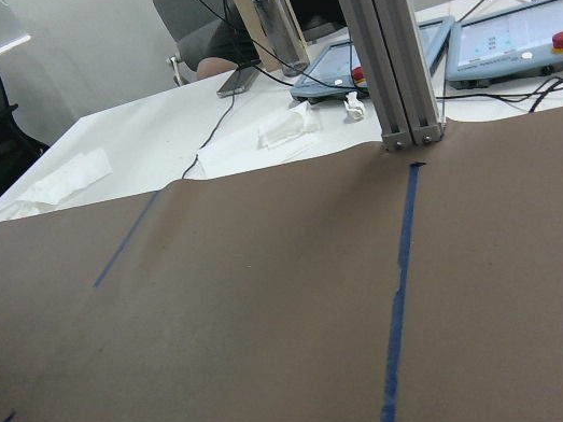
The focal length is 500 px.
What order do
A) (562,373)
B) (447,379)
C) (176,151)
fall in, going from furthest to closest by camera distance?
(176,151), (447,379), (562,373)

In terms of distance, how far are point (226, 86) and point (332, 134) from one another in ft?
1.62

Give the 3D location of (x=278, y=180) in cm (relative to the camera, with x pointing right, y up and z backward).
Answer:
(-0.4, 4.0, -65.2)

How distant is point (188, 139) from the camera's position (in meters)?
1.15

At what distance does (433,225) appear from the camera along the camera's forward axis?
0.47m

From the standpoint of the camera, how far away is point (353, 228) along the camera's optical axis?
518 mm

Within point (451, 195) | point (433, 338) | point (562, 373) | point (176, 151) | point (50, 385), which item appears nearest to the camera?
point (562, 373)

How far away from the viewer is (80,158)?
1334 millimetres

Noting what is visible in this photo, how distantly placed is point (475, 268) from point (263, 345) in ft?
0.65

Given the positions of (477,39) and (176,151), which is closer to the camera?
(477,39)

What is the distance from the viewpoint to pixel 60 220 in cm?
84.6

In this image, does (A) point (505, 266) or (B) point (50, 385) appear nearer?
(A) point (505, 266)

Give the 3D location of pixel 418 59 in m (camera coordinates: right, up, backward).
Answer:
(0.138, 0.152, -0.504)

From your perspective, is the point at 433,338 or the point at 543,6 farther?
the point at 543,6

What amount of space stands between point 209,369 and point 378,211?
0.763ft

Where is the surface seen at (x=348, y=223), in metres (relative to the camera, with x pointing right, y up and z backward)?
(0.071, -0.013, -0.528)

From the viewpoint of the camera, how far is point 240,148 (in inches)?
39.64

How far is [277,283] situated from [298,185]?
16.3 centimetres

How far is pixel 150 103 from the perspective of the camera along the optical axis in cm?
148.4

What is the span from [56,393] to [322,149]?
1.826 feet

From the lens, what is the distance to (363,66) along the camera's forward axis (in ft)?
1.72

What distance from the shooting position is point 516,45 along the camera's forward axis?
0.81 metres

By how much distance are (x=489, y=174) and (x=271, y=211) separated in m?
0.25
